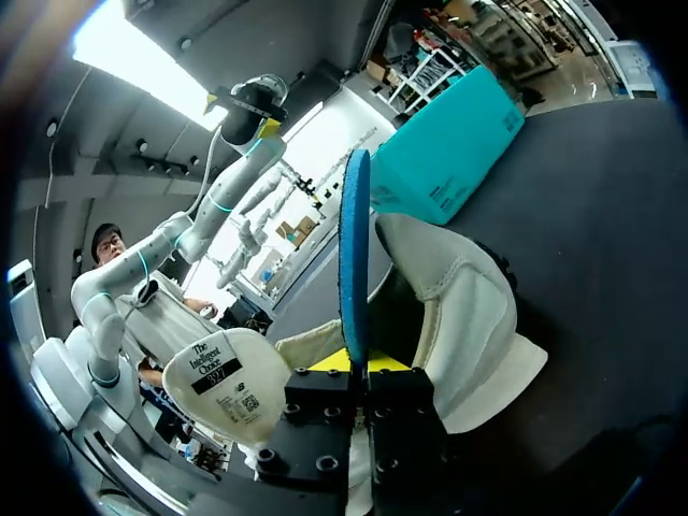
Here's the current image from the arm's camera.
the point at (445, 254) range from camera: 0.103m
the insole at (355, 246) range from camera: 0.077m
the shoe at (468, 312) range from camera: 0.100m
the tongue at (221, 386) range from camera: 0.104m
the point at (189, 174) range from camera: 2.851m
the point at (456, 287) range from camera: 0.101m
